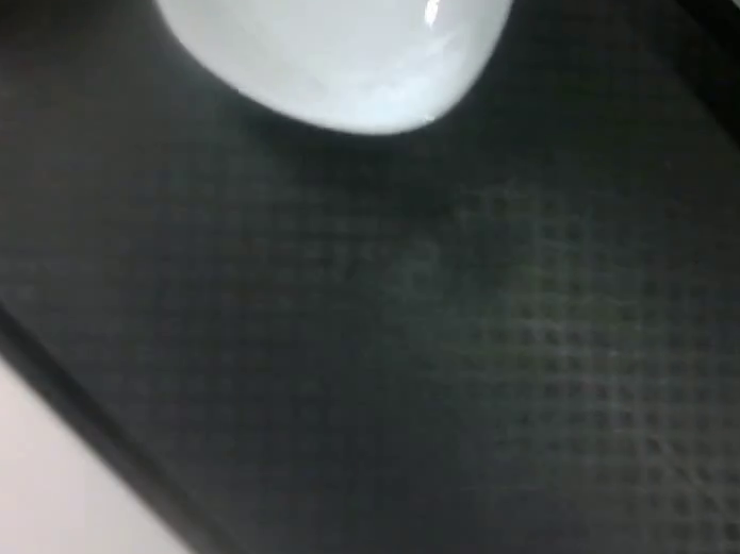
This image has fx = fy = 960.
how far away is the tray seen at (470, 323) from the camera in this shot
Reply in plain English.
The z-distance from the camera to the tray seen at (470, 323) is 37.4 cm.
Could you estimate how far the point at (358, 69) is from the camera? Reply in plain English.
The picture puts the point at (358, 69) at a depth of 38.8 cm.
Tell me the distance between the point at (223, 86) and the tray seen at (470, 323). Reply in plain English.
From the point at (223, 86) to the tray seen at (470, 323) it is 13.5 cm.
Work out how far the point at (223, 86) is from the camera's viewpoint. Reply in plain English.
The depth of the point at (223, 86) is 39.2 cm.
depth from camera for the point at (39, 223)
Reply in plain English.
From where the picture was taken, the point at (39, 223) is about 38.1 cm away.
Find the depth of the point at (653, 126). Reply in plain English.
The point at (653, 126) is at a depth of 39.2 cm.
